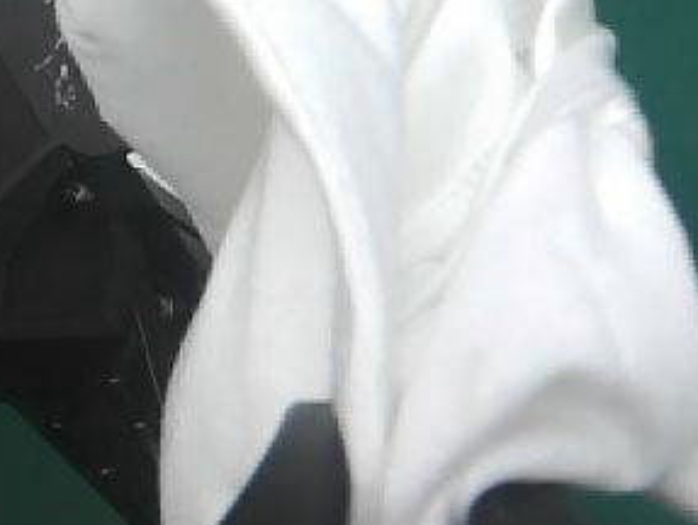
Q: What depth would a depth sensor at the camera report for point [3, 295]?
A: About 10.4 inches.
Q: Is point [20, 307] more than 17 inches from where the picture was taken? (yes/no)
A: no
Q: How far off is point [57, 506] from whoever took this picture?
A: About 17.3 inches.
